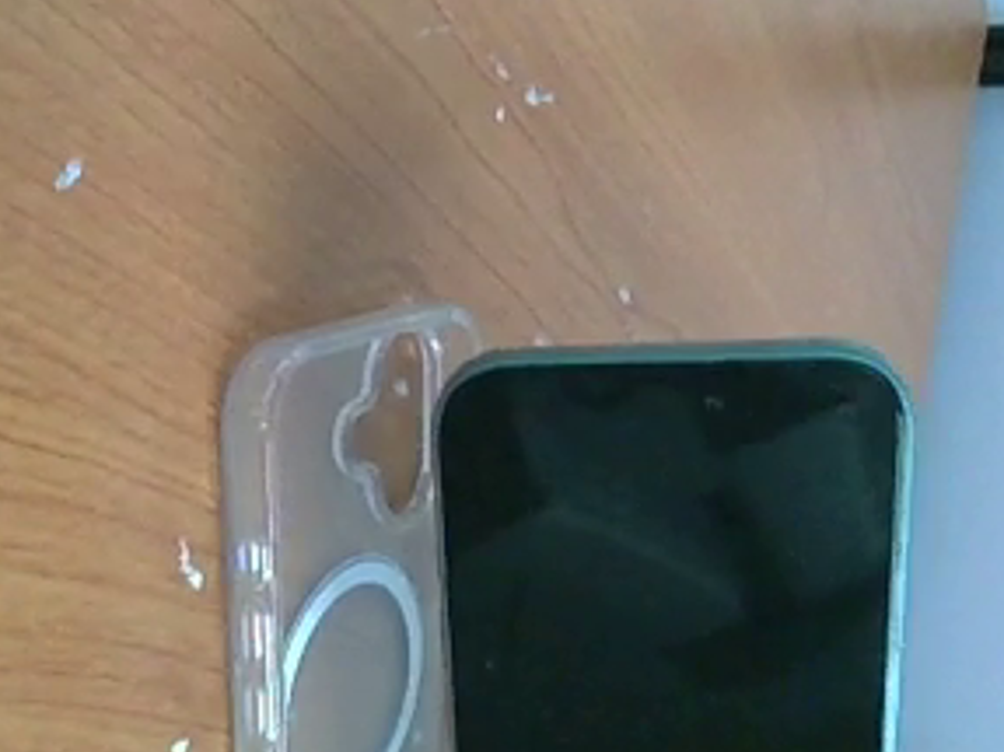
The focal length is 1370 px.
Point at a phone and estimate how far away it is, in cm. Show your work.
Location: (673, 519)
Edge pixels: (453, 739), (890, 739)
Apparent span = 890 - 453 = 437 px
Real span ≈ 7.0 cm
Distance from the camera = focal length × real span / apparent span = 1370 × 7.0 / 437 = 21.9 cm
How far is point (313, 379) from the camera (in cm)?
25.3
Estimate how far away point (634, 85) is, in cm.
37.2
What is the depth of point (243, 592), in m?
0.244
